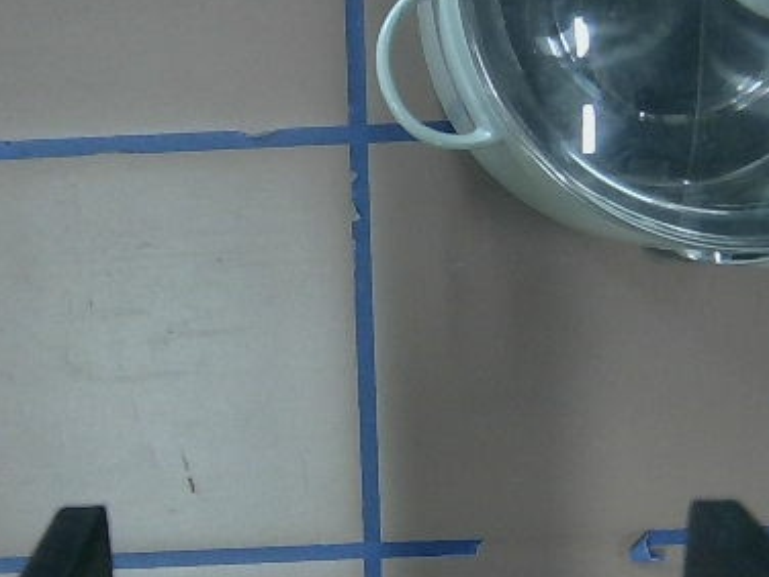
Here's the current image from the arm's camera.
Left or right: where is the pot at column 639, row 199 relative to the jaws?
That's right.
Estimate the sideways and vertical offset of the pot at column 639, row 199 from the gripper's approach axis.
It's 0.108 meters right and 0.030 meters up.
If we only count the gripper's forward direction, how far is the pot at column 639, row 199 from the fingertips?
Close to 0.238 meters.
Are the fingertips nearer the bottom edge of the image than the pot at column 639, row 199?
Yes.
